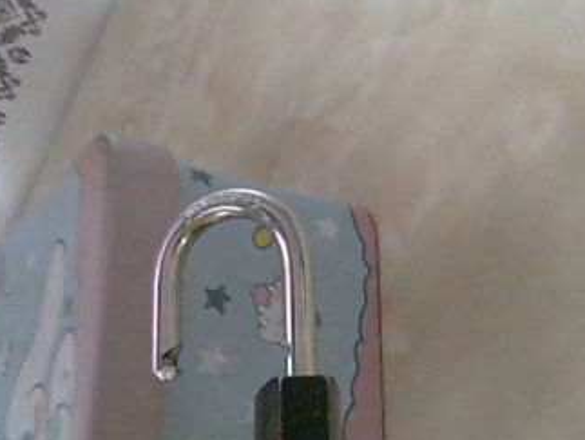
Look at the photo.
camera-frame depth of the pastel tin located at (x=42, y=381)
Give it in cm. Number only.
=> 16.2
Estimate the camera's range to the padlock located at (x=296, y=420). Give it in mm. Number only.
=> 93
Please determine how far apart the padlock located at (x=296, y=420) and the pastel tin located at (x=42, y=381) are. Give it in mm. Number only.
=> 90
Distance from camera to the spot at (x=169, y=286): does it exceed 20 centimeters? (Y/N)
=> N
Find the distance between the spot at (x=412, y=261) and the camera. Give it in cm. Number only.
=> 17.7
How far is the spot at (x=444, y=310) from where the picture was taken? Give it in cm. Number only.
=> 16.4
